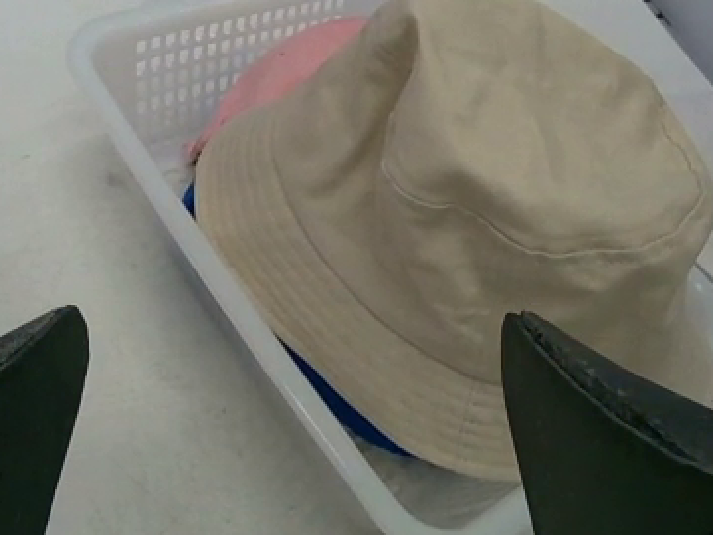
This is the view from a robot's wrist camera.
How far away does pixel <2, 26> sit from the point where this was shot?
1. 542 mm 2. 337 mm 3. 872 mm
=> 1
Which one is closer to the lens, pixel <642, 50> or pixel <531, 209>, in this image?
1. pixel <531, 209> 2. pixel <642, 50>
=> 1
depth of pixel <611, 113> relative to pixel <511, 236>, how much more
1. 45 mm 2. 25 mm
=> 1
Check which of pixel <58, 494> and pixel <569, 383> is farther from the camera.
1. pixel <569, 383> 2. pixel <58, 494>
=> 2
Distance between pixel <2, 26> and pixel <531, 209> please
1. 724 mm 2. 441 mm
=> 2
